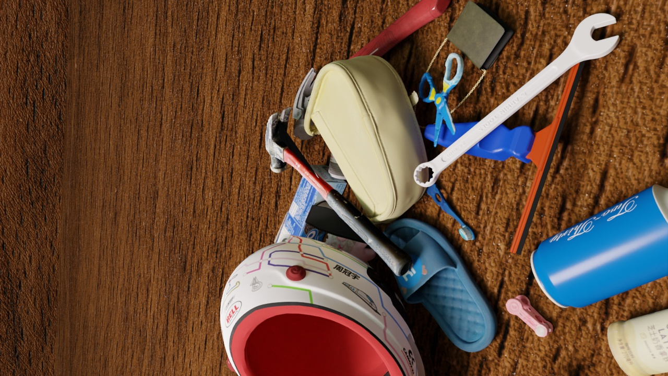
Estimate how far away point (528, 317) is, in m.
0.561
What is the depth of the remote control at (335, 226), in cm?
77.4
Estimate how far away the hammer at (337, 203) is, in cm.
71.7
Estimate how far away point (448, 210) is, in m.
0.658
